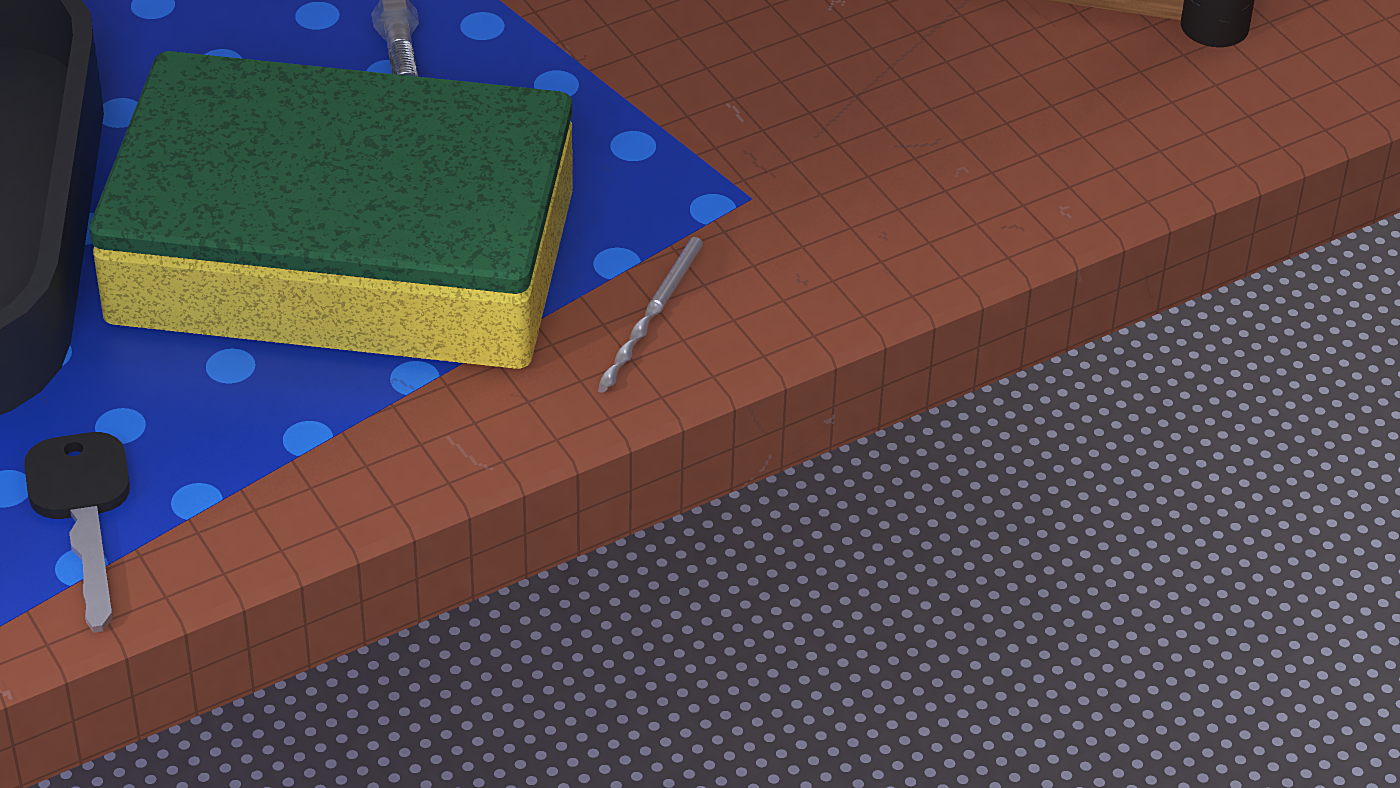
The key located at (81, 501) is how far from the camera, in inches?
26.6
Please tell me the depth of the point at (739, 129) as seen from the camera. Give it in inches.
30.1
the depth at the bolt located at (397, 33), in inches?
30.5
